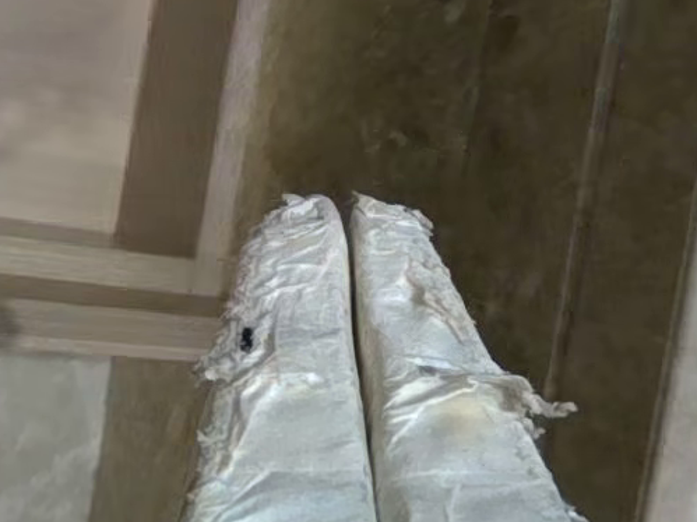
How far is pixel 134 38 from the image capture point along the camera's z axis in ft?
1.852

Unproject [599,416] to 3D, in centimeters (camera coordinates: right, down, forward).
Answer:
(11.2, 7.0, 41.6)

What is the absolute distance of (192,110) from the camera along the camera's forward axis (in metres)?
0.510

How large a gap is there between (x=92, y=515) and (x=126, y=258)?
47.6 cm

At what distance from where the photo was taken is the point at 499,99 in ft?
1.596

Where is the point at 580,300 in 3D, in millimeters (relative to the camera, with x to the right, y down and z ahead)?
(107, 19, 433)

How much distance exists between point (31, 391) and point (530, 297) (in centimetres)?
52.7

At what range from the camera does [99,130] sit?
0.561 m

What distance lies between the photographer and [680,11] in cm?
40.4

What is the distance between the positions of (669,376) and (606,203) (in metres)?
0.084

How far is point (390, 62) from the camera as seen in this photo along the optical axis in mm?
564

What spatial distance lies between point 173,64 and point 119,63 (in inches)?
1.95

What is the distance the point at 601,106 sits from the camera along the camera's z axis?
0.433 meters

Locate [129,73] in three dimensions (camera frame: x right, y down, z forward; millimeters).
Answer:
(-140, -119, 565)

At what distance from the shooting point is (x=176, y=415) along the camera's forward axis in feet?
2.425

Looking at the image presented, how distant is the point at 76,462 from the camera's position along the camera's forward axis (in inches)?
32.92
